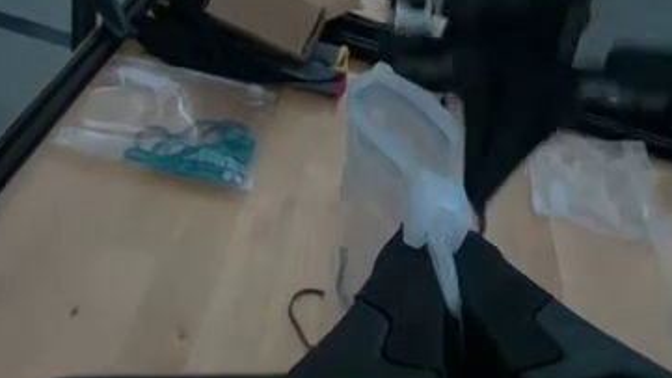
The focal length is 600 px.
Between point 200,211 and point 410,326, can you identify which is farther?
point 200,211

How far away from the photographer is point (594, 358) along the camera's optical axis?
0.197ft

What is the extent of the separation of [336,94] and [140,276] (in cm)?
30.1

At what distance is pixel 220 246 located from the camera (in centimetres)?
48.4

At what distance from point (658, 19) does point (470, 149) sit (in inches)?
136.70

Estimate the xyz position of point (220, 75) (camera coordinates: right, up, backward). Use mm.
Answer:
(-118, 118, -626)

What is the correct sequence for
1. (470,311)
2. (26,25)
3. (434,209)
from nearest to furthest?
(470,311) → (434,209) → (26,25)

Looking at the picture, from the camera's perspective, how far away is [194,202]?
0.51 m

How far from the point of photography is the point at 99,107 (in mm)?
548

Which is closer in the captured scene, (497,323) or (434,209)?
(497,323)

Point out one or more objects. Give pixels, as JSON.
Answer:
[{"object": "clear bag", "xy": [432, 218]}]

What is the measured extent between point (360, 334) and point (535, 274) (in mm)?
525

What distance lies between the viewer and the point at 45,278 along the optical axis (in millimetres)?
427

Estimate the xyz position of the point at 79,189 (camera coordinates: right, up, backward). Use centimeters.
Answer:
(-19.8, 0.1, -48.4)

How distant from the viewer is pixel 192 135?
55.5 cm

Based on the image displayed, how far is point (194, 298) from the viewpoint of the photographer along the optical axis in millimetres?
447

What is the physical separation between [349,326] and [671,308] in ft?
2.00

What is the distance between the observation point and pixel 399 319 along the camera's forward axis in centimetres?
7.0
